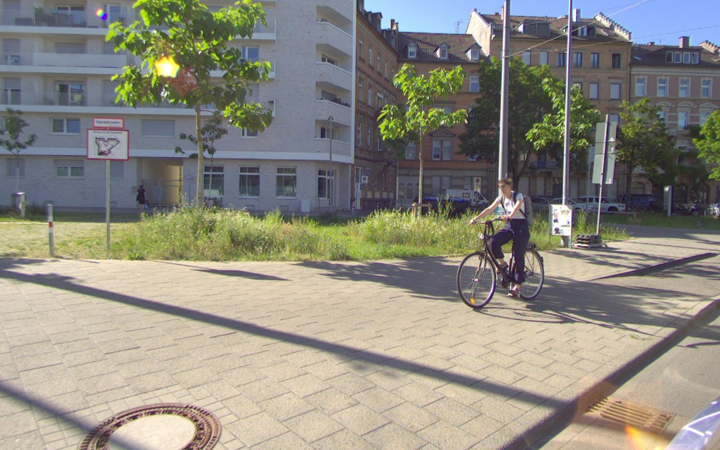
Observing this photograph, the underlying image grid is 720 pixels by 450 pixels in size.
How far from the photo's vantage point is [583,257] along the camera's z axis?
37.2ft

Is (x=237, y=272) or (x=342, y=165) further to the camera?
(x=342, y=165)

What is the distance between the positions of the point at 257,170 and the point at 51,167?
15.4 metres

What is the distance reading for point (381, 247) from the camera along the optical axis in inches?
416

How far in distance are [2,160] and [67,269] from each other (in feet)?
112

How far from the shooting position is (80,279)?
6.35m

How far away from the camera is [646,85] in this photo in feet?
171

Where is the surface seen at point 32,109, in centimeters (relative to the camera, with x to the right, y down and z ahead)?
(-2381, -804, 3130)

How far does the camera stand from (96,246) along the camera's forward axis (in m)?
9.47

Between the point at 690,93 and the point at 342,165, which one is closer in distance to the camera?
the point at 342,165

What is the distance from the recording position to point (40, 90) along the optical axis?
3178cm

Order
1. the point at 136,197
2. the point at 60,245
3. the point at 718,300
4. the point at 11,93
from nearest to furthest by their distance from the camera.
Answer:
1. the point at 718,300
2. the point at 60,245
3. the point at 136,197
4. the point at 11,93

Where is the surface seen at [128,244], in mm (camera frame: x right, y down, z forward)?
(-4949, 412, 9453)

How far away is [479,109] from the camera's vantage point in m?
35.7

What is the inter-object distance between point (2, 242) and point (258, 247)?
6.02 meters

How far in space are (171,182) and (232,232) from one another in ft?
114

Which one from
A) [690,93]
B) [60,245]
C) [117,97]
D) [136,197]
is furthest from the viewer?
[690,93]

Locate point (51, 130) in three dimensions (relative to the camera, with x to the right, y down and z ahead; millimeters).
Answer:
(-22987, -6755, 32241)

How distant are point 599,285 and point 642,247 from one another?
787cm

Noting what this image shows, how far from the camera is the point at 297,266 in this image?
318 inches

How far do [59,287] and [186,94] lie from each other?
493 cm

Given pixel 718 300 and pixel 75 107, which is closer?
pixel 718 300

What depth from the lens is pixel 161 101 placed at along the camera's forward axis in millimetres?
9812
